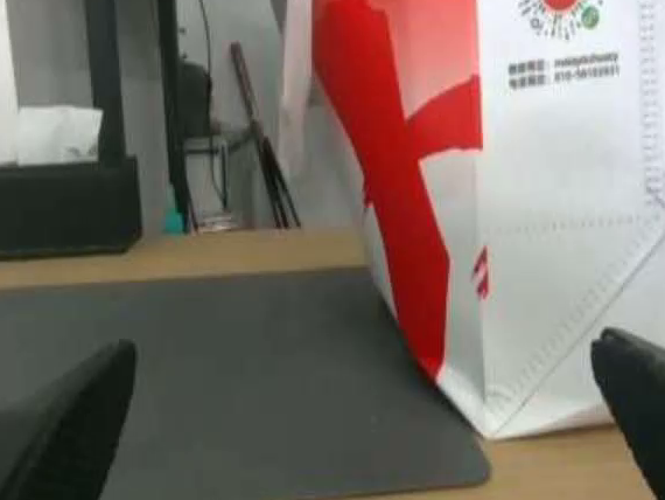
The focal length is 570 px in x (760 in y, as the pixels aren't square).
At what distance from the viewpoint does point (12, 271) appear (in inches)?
26.89

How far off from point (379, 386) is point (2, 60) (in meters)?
0.708

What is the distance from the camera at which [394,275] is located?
348 millimetres

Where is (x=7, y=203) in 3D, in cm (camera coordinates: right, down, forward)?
(-41.1, -4.3, 71.5)

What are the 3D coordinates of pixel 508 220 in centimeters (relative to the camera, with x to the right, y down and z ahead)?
(8.9, -1.1, 29.3)

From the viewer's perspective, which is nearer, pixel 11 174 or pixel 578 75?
pixel 578 75

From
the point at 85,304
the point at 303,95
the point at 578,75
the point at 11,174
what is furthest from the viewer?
the point at 11,174

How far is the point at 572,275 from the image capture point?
294mm

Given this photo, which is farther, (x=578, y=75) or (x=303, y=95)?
(x=303, y=95)

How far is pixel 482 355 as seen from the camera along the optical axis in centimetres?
29.9

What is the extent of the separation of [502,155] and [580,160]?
38 mm

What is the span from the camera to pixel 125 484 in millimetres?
270

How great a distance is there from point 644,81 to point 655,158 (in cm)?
2.9

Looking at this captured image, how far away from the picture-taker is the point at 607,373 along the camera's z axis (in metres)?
0.119

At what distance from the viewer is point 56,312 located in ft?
1.710

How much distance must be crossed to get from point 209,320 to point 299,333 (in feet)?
0.292

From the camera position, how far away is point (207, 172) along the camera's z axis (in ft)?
6.237

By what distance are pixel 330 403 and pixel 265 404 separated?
1.56 inches

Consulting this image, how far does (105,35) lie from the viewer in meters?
0.870

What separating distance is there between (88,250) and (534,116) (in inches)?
24.19

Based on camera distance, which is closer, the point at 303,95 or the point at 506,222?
the point at 506,222

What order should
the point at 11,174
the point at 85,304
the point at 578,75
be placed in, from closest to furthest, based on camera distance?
the point at 578,75
the point at 85,304
the point at 11,174

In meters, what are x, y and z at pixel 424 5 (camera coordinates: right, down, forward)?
(0.047, -0.094, 0.302)
